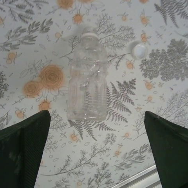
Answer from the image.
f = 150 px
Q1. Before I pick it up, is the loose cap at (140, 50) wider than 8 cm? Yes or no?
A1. No.

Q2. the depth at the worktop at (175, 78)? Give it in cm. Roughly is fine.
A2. 33 cm.

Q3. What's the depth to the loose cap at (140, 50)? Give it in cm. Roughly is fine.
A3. 30 cm.

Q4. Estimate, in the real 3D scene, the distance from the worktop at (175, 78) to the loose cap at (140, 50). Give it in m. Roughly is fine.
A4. 0.10 m.

